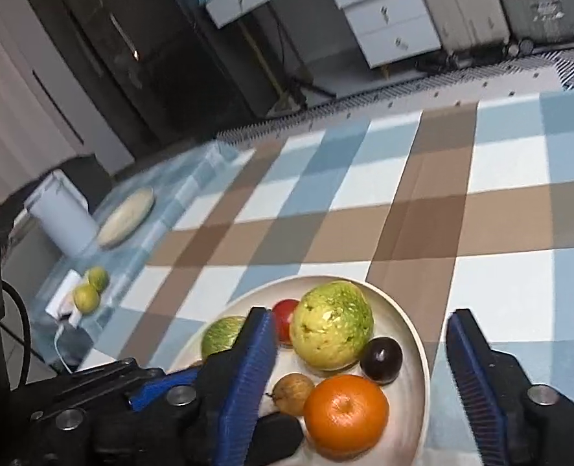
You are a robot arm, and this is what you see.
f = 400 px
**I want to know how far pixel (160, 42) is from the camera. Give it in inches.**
77.1 in.

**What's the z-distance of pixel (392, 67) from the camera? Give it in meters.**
1.675 m.

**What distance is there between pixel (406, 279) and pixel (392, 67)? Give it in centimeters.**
167.1 cm.

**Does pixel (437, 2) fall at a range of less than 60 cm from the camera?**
No.

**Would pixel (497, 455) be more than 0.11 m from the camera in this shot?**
No.

